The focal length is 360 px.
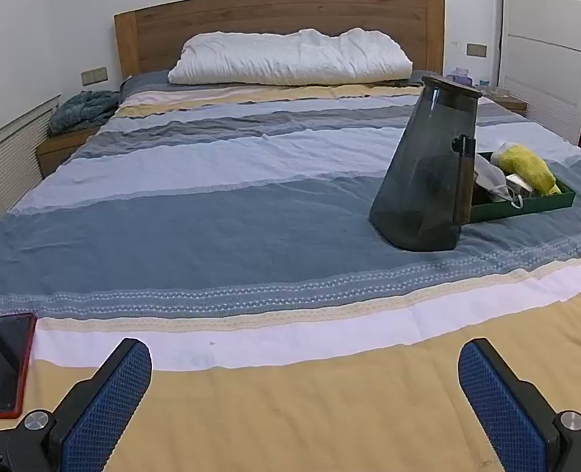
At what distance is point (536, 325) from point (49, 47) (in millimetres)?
2302

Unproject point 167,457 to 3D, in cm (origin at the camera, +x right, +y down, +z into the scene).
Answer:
(-11.2, 20.0, 27.3)

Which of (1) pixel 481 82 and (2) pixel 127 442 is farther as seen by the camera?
(1) pixel 481 82

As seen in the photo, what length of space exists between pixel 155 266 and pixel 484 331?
0.45 metres

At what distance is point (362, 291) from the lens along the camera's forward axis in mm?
442

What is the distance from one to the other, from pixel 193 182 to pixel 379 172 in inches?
15.01

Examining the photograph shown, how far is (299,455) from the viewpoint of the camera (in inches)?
10.83

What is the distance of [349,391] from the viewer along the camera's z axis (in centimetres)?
32.8

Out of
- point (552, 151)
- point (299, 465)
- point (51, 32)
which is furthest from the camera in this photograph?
point (51, 32)

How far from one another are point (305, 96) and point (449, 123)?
38.00 inches

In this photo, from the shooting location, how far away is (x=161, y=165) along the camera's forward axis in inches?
32.26

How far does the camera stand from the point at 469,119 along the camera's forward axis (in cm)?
43.7

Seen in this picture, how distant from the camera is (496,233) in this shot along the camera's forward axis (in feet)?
1.73

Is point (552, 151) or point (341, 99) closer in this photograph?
point (552, 151)

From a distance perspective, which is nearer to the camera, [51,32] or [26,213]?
[26,213]

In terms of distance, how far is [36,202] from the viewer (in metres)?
0.71

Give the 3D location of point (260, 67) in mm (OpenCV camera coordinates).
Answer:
(-126, -702, 1409)

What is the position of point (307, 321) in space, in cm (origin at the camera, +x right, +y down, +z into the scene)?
(1.9, 9.7, 40.7)

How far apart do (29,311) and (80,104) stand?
1373 millimetres

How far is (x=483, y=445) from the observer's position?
0.26m

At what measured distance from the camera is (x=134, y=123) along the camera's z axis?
111.0 cm

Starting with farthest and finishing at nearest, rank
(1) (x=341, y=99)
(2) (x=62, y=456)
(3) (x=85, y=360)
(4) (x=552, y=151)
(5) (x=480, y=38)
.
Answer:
(5) (x=480, y=38) > (1) (x=341, y=99) > (4) (x=552, y=151) > (3) (x=85, y=360) > (2) (x=62, y=456)

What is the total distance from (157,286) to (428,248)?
0.38 metres
